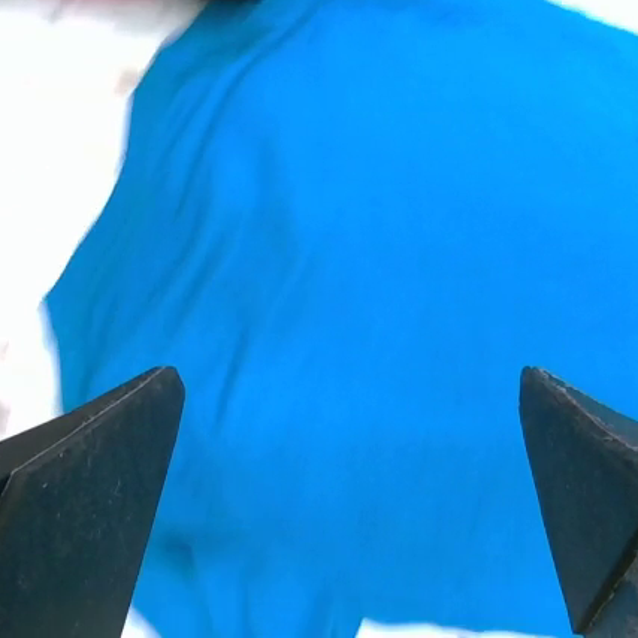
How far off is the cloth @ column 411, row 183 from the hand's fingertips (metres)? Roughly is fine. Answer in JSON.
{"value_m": 0.26}
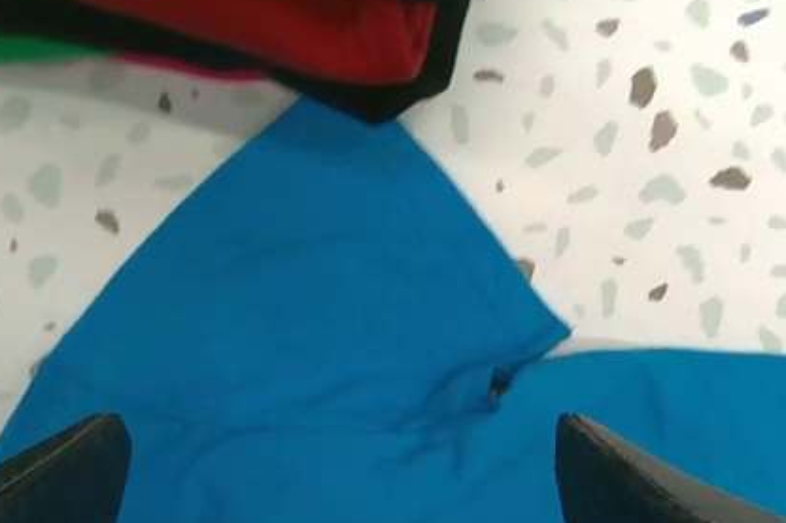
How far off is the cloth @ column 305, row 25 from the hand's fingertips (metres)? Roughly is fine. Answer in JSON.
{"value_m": 0.14}
